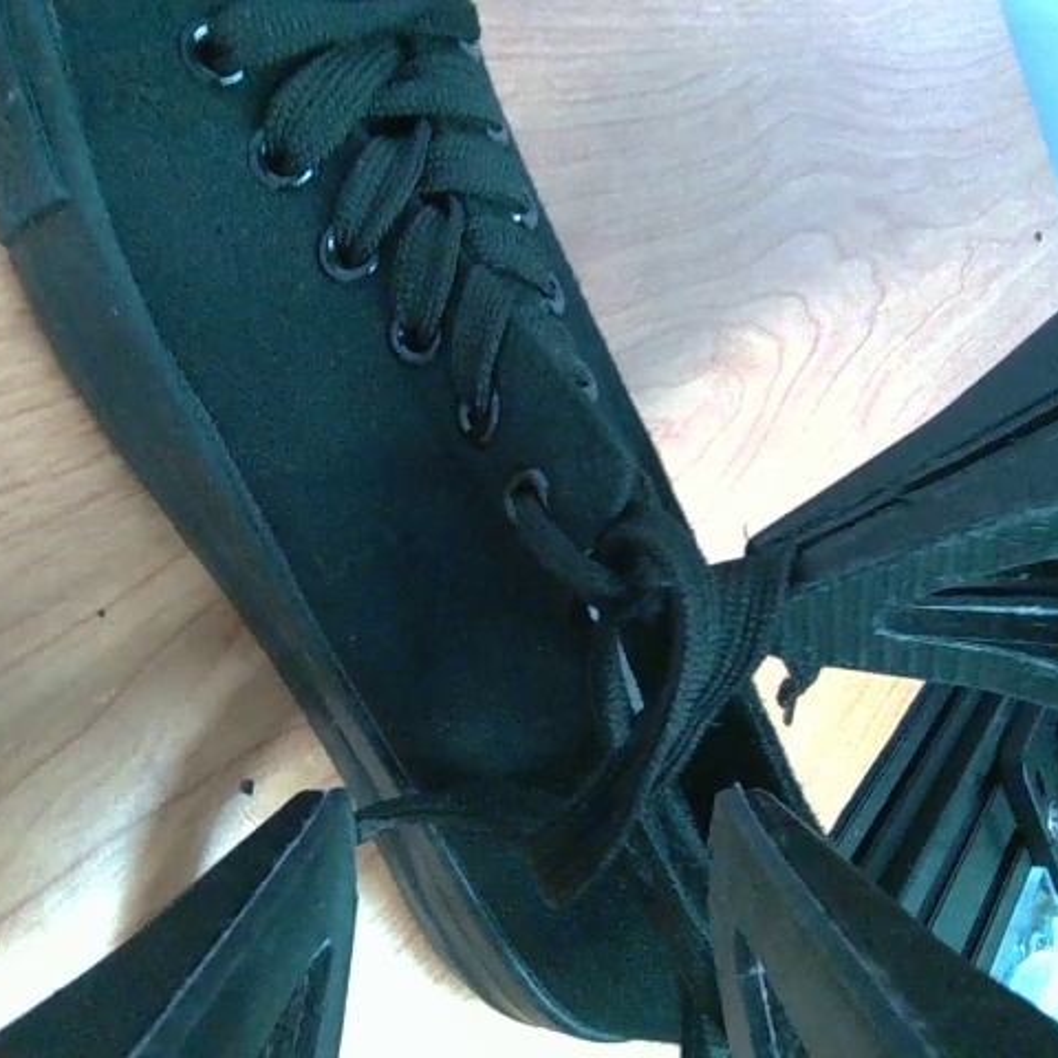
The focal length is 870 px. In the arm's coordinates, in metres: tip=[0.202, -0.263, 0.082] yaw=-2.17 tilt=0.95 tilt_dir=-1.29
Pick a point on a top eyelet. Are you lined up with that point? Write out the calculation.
Top eyelet: pixel (197, 42)
Where the gripper would land if it went straight down: (259, 809)
Error right in the image ≈ -0.036 m
Error up in the image ≈ 0.108 m
Image right, in the arm's axes = (cos(yaw), sin(yaw)) = (cos(-2.17), sin(-2.17)) = (-0.564, -0.826)
Image up, in the arm's axes = (-sin(yaw), cos(yaw)) = (0.826, -0.564)
Move = error right × image right + error up × image up = -0.036 × (-0.564, -0.826) + 0.108 × (0.826, -0.564) = (0.110, -0.031) m
Target = tip + move = (0.202, -0.263) + (0.110, -0.031) = (0.312, -0.294) m
Length of the move = √(0.110² + (-0.031)²) = 0.114 m
Lined up (within 0.02 m)? 0.114 ≥ 0.02, so no
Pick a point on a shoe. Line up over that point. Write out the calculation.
Shoe: pixel (265, 210)
Where the gripper would land if it went straight down: (259, 809)
Error right in the image ≈ -0.023 m
Error up in the image ≈ 0.087 m
Image right, in the arm's axes = (cos(yaw), sin(yaw)) = (cos(-2.17), sin(-2.17)) = (-0.564, -0.826)
Image up, in the arm's axes = (-sin(yaw), cos(yaw)) = (0.826, -0.564)
Move = error right × image right + error up × image up = -0.023 × (-0.564, -0.826) + 0.087 × (0.826, -0.564) = (0.085, -0.030) m
Target = tip + move = (0.202, -0.263) + (0.085, -0.030) = (0.287, -0.293) m
Length of the move = √(0.085² + (-0.030)²) = 0.090 m
Lined up already (within 0.02 m)? 0.090 ≥ 0.02, so no
